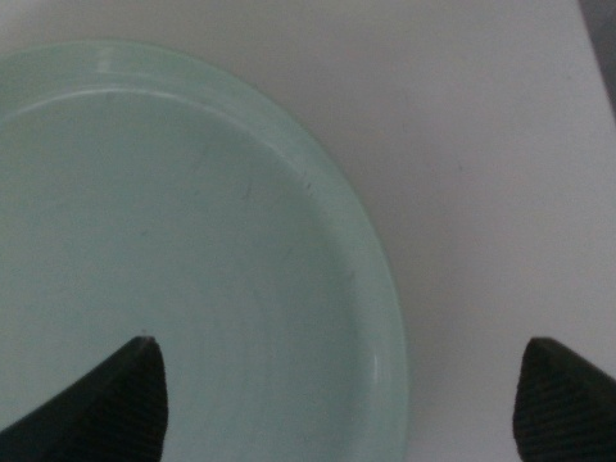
What's the 3D distance pixel (380, 302) to pixel (72, 375)?
Roughly 10.3 cm.
What depth does the camera see pixel (309, 302) at?
Roughly 17.8 cm.
depth from camera for pixel (597, 321)
Roughly 16.4 cm.
Distance, pixel (16, 207) to pixel (597, 321)?
Roughly 18.1 cm.
What's the 3D distance pixel (276, 64) to pixel (309, 302)?
Roughly 7.3 cm.
please estimate depth for pixel (276, 64)
Roughly 17.5 cm.
